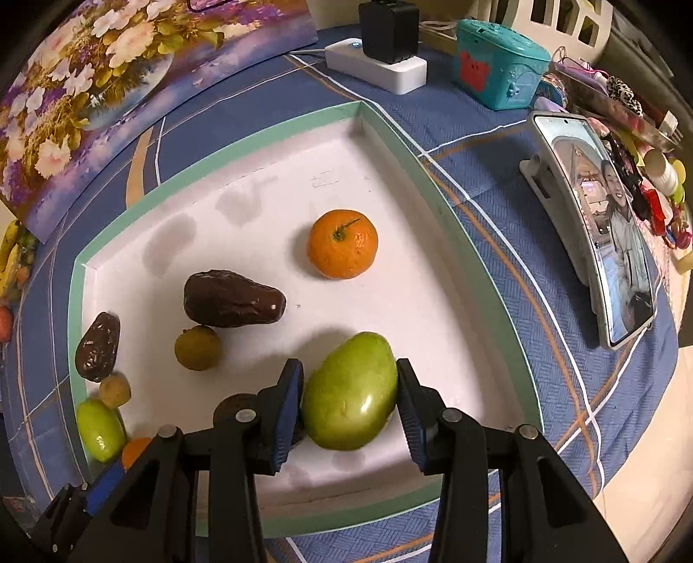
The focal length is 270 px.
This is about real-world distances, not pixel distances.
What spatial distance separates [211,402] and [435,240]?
0.159m

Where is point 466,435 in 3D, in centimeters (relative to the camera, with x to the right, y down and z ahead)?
(3.6, 4.1, 6.5)

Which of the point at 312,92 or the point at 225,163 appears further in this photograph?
the point at 312,92

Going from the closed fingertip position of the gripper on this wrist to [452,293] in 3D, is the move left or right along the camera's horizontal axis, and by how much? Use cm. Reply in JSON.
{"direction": "right", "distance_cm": 5.7}

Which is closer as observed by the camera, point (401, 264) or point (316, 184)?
point (401, 264)

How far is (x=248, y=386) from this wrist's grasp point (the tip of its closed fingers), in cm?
5.5

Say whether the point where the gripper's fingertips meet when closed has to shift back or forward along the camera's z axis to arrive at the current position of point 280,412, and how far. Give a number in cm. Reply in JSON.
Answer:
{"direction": "back", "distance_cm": 4.8}

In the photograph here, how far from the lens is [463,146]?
0.543ft

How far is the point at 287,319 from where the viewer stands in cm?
14.1

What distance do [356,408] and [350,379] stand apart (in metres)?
0.011

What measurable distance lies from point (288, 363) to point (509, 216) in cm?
16.1

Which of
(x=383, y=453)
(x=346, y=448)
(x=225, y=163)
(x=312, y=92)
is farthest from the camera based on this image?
(x=312, y=92)

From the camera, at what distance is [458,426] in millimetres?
70

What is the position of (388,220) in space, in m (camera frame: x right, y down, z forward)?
(0.026, -0.046, 0.152)

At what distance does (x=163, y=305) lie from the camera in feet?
0.505

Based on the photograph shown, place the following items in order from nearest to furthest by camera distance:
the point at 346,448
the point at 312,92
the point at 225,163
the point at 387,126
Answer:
the point at 346,448 → the point at 387,126 → the point at 225,163 → the point at 312,92

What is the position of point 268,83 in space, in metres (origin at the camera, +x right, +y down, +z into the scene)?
(-0.088, -0.247, 0.224)

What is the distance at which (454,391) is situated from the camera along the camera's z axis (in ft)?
0.398

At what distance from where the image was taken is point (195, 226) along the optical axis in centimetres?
16.9

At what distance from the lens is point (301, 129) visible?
6.29 inches

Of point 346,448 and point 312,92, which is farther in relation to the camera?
point 312,92

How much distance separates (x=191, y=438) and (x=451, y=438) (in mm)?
84

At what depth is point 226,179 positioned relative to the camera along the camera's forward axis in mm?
173

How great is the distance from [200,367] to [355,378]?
86mm

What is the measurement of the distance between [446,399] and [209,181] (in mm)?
212

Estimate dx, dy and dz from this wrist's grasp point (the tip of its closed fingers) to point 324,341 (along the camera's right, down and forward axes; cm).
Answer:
(-1.2, -1.4, 0.7)

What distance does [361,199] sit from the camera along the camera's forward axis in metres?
0.158
